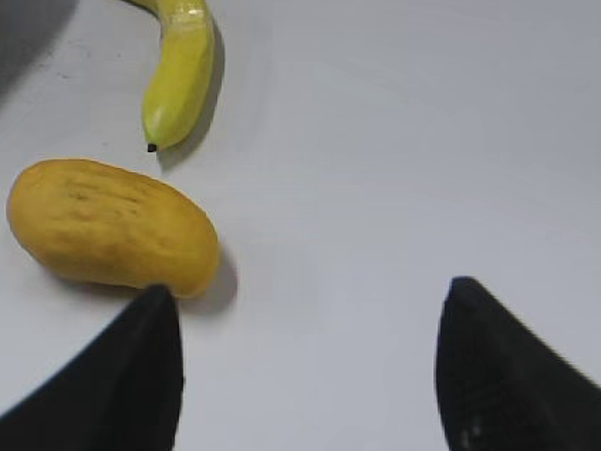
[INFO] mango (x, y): (112,228)
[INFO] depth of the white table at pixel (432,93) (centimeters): 45.1
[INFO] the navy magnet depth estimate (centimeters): not found
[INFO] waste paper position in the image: can't see any waste paper
